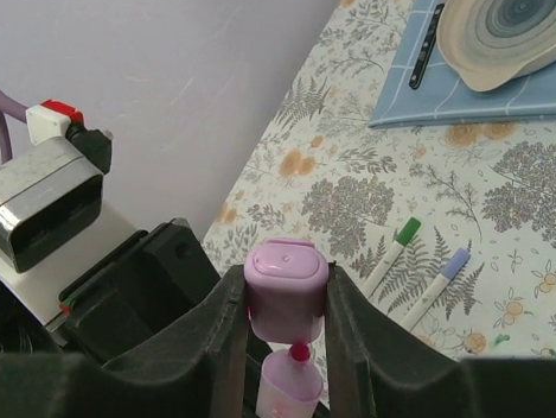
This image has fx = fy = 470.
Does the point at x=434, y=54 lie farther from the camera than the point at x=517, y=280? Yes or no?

yes

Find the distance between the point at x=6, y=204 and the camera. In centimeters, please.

16.1

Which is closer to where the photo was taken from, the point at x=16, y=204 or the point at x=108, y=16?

point at x=16, y=204

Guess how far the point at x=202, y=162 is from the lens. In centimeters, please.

79.6

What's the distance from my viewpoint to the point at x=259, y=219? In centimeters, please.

70.2

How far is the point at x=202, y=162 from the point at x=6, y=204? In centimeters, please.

64.1

